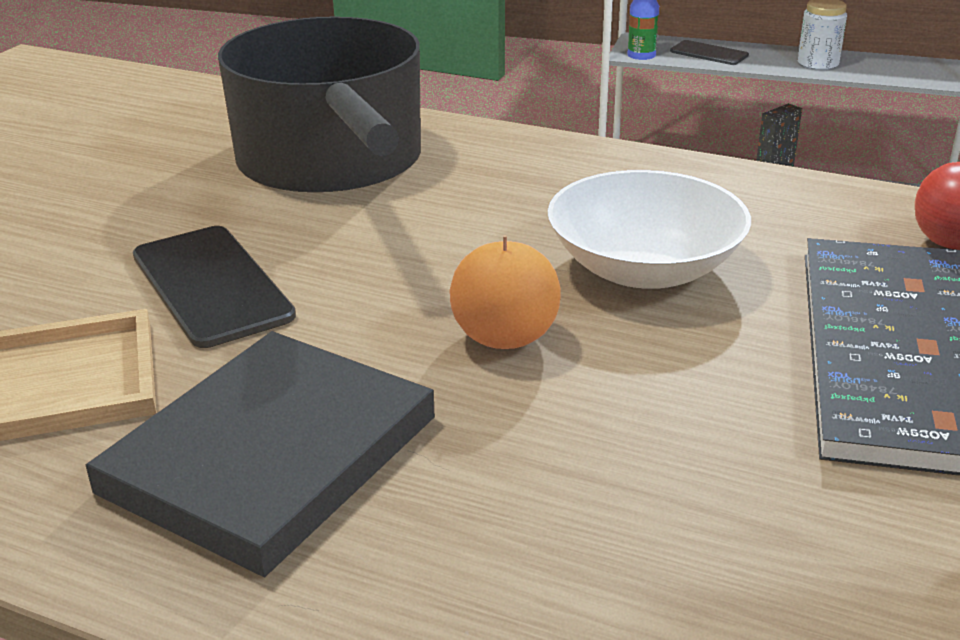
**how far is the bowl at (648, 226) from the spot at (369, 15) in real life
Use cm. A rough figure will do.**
Roughly 253 centimetres.

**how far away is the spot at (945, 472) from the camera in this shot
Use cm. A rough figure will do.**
Somewhere near 64 centimetres.

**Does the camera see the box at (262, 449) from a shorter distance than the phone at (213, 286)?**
Yes

